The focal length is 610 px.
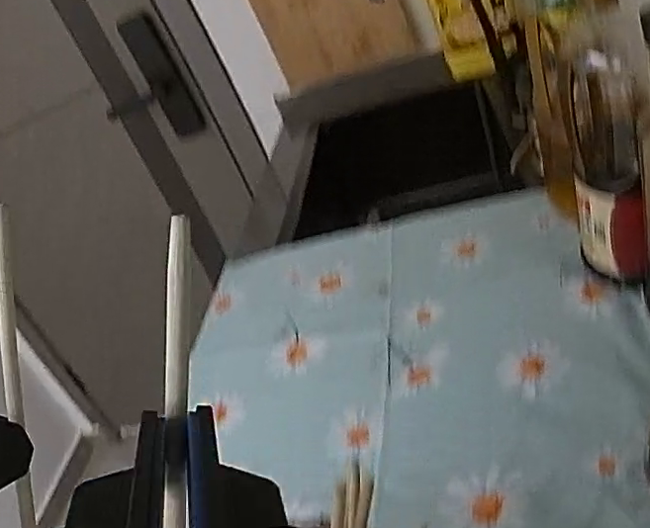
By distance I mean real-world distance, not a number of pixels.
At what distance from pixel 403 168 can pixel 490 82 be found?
232mm

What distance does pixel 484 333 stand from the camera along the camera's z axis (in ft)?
1.728

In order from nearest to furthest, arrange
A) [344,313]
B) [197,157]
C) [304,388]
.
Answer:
[304,388] < [344,313] < [197,157]

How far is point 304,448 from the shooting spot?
489 millimetres

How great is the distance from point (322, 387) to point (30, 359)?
4.812 ft

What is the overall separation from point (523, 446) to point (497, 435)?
24 mm

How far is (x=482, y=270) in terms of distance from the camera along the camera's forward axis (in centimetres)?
59.6

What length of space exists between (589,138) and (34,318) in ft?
5.206

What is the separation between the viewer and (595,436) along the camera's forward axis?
1.312 feet

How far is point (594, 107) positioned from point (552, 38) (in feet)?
0.350

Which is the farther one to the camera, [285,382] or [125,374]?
[125,374]

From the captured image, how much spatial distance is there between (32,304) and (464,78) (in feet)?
4.240

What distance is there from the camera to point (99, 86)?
118.2 centimetres

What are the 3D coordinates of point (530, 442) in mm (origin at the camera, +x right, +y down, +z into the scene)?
(157, 127, 419)

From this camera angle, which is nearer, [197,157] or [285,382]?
[285,382]

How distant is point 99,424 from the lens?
6.142ft

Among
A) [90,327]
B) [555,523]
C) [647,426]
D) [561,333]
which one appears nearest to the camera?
[555,523]

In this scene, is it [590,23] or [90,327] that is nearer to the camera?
[590,23]

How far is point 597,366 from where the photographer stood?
449mm

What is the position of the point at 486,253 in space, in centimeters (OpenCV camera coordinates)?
(16.9, -1.1, 61.8)

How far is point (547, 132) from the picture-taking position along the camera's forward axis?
1.885ft

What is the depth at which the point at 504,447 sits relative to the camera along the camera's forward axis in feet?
1.395

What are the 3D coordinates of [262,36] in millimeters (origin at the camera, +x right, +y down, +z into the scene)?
(-102, -426, 1081)
